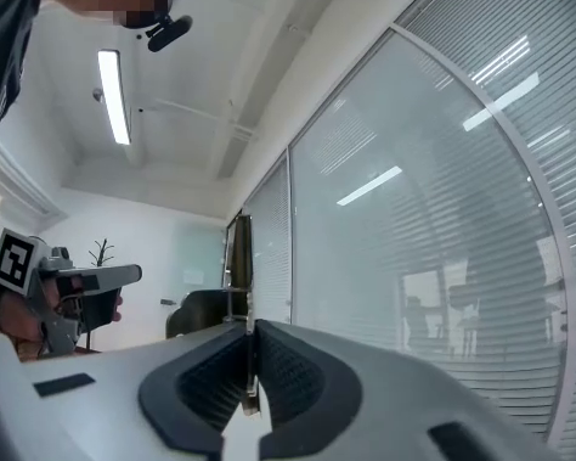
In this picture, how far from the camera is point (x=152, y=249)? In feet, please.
The depth is 7.1 ft.
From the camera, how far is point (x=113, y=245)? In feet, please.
The depth is 6.2 ft.
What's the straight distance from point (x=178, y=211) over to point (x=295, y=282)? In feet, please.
They're about 7.9 ft apart.
